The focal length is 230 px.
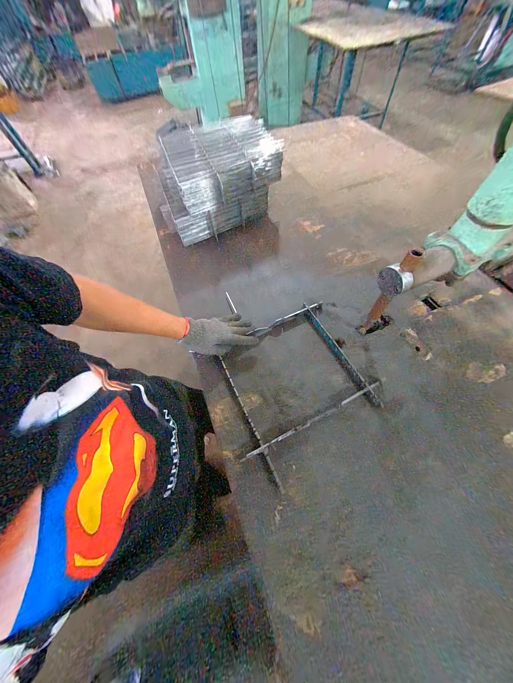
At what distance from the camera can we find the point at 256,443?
48.0 centimetres

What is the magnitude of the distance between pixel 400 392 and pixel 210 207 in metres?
0.777

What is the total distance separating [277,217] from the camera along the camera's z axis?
852 millimetres

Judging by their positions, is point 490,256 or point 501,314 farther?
point 501,314

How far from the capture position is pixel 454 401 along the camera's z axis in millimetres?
501

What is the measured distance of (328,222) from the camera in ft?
2.763

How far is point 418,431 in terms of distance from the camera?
1.538 ft

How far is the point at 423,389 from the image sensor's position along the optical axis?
0.522 m

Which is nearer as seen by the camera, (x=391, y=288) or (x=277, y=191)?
(x=391, y=288)

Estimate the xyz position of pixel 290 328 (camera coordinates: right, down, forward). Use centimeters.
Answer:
(9.4, -3.5, 61.8)

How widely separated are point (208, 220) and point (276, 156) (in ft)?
0.961

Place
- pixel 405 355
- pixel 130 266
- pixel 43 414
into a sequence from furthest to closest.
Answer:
pixel 130 266 > pixel 405 355 > pixel 43 414

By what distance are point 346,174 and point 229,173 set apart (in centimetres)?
60.4

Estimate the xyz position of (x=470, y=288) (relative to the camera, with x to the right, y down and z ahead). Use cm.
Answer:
(62.0, -15.4, 65.4)

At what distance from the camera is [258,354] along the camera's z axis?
0.593 metres

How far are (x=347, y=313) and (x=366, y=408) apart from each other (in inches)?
10.73

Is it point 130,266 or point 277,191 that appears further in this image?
point 130,266

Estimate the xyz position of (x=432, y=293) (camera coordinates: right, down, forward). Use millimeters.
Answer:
(509, -140, 651)

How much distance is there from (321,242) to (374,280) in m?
0.233

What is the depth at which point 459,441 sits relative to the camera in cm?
45.0

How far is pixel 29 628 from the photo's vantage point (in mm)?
146

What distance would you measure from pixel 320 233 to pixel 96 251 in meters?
2.349

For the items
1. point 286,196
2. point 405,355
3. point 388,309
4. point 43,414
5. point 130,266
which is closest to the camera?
point 43,414
